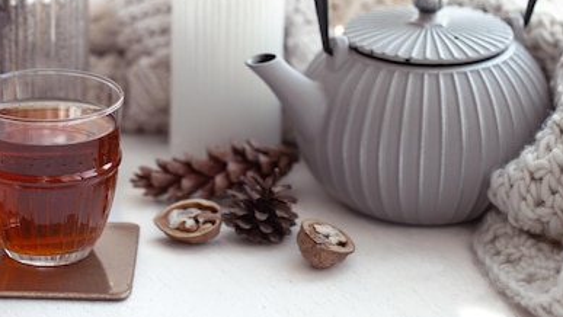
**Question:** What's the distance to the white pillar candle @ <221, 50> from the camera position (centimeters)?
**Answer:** 110.2 cm

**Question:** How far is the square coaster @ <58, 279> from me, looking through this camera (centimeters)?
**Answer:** 97.1 cm

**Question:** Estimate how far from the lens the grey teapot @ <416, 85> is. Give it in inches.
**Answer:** 39.8 in

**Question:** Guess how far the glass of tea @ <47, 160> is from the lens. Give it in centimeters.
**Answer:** 96.0 cm

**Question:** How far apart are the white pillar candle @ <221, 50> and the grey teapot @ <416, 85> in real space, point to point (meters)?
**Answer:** 0.139 m

